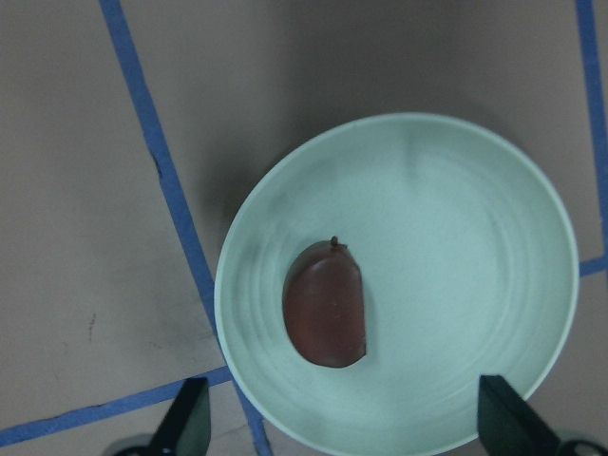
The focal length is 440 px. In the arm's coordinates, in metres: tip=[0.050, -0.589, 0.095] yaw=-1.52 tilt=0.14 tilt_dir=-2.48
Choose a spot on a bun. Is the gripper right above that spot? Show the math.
Bun: at (328, 306)
Where the gripper would land: (322, 322)
Gap right in the picture ≈ 0.002 m
Gap up in the picture ≈ 0.008 m
Picture right, in the arm's axes = (cos(yaw), sin(yaw)) = (cos(-1.52), sin(-1.52)) = (0.051, -0.999)
Picture up, in the arm's axes = (-sin(yaw), cos(yaw)) = (0.999, 0.051)
Move = gap right × picture right + gap up × picture up = 0.002 × (0.051, -0.999) + 0.008 × (0.999, 0.051) = (0.008, -0.002) m
New position = tip + move = (0.050, -0.589) + (0.008, -0.002) = (0.058, -0.591) m
Length of the move = √(0.008² + (-0.002)²) = 0.008 m
Lined up (within 0.02 m)? 0.008 < 0.02, so yes
